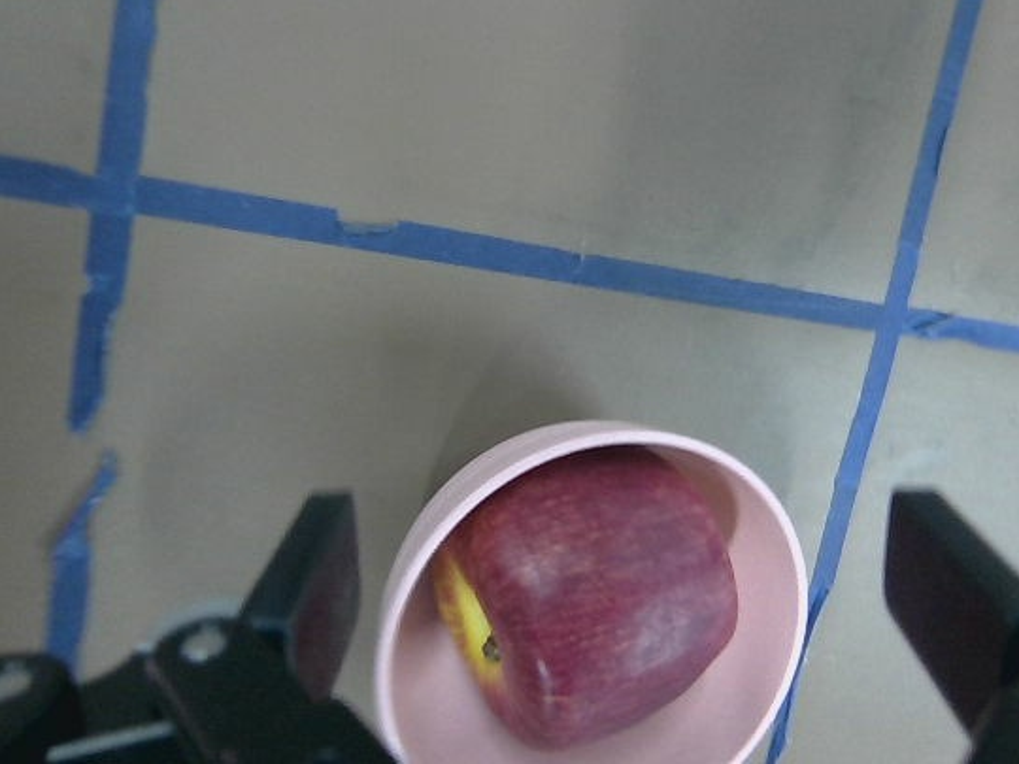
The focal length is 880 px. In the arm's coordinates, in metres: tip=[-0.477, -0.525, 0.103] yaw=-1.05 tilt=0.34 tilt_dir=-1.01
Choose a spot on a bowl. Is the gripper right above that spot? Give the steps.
Bowl: at (436, 717)
Where the gripper would land: (477, 374)
Offset right in the image ≈ -0.022 m
Offset up in the image ≈ -0.089 m
Image right, in the arm's axes = (cos(yaw), sin(yaw)) = (cos(-1.05), sin(-1.05)) = (0.498, -0.867)
Image up, in the arm's axes = (-sin(yaw), cos(yaw)) = (0.867, 0.498)
Move = offset right × image right + offset up × image up = -0.022 × (0.498, -0.867) + (-0.089) × (0.867, 0.498) = (-0.088, -0.025) m
Goal = tip + move = (-0.477, -0.525) + (-0.088, -0.025) = (-0.565, -0.550) m
Length of the move = √((-0.088)² + (-0.025)²) = 0.091 m
Lined up (within 0.02 m)? 0.091 ≥ 0.02, so no
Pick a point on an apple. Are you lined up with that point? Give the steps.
Apple: at (584, 585)
Where the gripper would land: (477, 374)
Offset right in the image ≈ 0.012 m
Offset up in the image ≈ -0.040 m
Image right, in the arm's axes = (cos(yaw), sin(yaw)) = (cos(-1.05), sin(-1.05)) = (0.498, -0.867)
Image up, in the arm's axes = (-sin(yaw), cos(yaw)) = (0.867, 0.498)
Move = offset right × image right + offset up × image up = 0.012 × (0.498, -0.867) + (-0.040) × (0.867, 0.498) = (-0.029, -0.030) m
Goal = tip + move = (-0.477, -0.525) + (-0.029, -0.030) = (-0.506, -0.555) m
Length of the move = √((-0.029)² + (-0.030)²) = 0.042 m
Lined up (within 0.02 m)? 0.042 ≥ 0.02, so no
